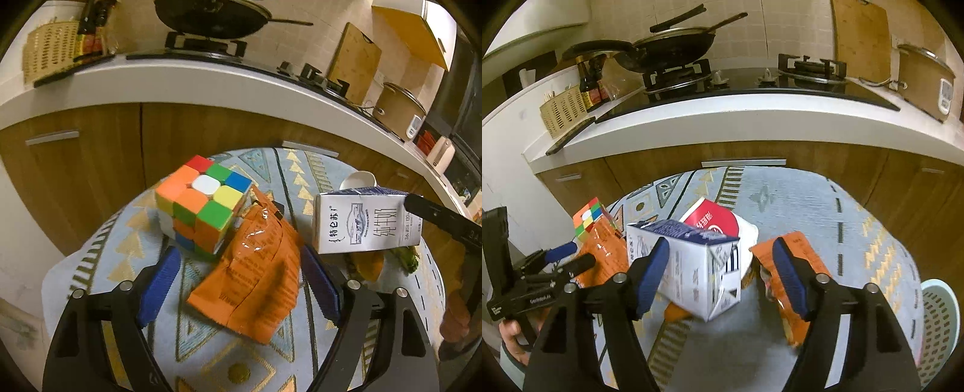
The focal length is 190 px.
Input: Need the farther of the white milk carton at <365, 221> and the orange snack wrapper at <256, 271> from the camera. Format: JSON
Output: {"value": "white milk carton"}
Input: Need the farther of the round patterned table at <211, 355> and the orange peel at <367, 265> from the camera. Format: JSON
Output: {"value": "orange peel"}
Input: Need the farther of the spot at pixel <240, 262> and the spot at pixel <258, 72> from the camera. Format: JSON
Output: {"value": "spot at pixel <258, 72>"}
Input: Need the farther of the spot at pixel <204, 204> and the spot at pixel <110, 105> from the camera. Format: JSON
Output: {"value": "spot at pixel <110, 105>"}
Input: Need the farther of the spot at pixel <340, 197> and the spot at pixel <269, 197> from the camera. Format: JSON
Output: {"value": "spot at pixel <269, 197>"}
